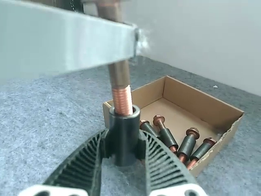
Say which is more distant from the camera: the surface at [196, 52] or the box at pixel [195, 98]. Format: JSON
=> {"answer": "surface at [196, 52]"}
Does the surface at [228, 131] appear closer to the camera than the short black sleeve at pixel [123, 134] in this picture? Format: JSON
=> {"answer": false}
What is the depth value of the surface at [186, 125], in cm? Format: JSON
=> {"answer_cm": 32.1}
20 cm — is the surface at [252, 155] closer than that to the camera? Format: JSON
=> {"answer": false}
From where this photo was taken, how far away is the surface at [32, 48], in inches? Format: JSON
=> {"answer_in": 1.9}
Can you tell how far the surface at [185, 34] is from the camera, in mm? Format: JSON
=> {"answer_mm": 471}
